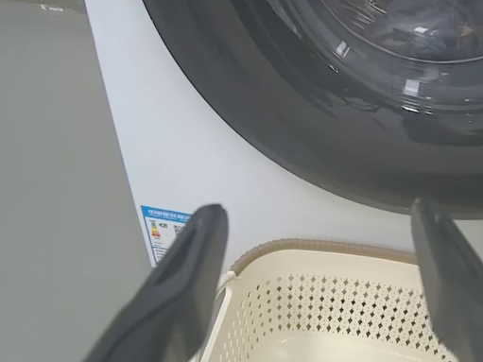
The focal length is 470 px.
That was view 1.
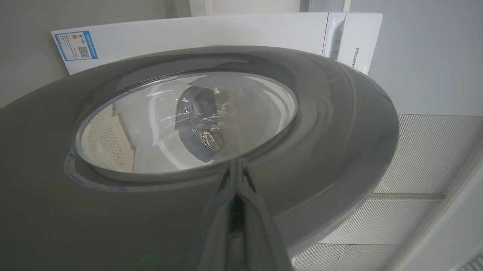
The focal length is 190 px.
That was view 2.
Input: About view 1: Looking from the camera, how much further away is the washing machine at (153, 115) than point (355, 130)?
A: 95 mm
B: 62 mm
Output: A
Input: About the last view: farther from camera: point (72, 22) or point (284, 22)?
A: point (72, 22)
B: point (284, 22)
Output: A
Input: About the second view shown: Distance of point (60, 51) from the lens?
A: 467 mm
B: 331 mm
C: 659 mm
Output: A
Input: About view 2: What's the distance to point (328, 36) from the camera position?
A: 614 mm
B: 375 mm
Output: B
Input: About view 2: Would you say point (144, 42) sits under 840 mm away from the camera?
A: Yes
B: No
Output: A
